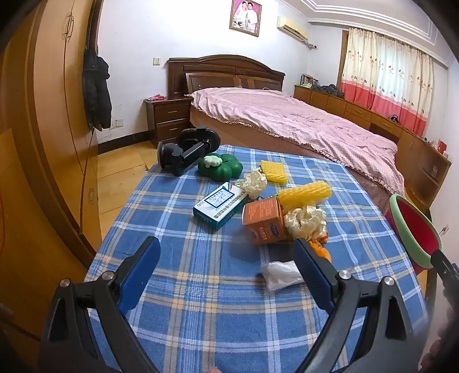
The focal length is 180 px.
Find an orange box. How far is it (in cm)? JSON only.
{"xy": [262, 221], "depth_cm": 21.2}
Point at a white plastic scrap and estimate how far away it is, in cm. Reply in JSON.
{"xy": [280, 275], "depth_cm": 17.6}
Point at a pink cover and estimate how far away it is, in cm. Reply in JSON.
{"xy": [287, 120], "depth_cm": 110.9}
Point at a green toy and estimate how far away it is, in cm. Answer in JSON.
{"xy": [221, 166], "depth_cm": 35.4}
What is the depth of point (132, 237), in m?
0.229
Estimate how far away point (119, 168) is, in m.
1.405
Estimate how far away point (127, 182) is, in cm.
124.7
